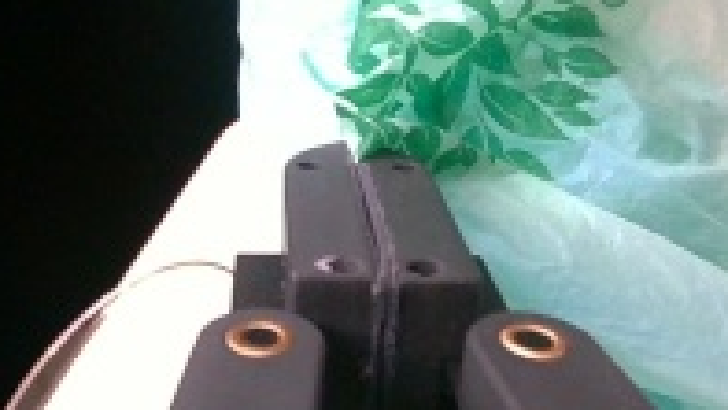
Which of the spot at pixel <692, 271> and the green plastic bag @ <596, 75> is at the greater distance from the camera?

the green plastic bag @ <596, 75>

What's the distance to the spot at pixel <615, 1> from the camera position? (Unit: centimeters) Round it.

about 12 cm

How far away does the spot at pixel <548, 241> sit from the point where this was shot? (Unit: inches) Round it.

about 4 in

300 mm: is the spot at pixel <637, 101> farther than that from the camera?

nope

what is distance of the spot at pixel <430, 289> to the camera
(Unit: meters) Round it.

about 0.08 m

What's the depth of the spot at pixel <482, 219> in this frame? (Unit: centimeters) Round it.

about 11 cm

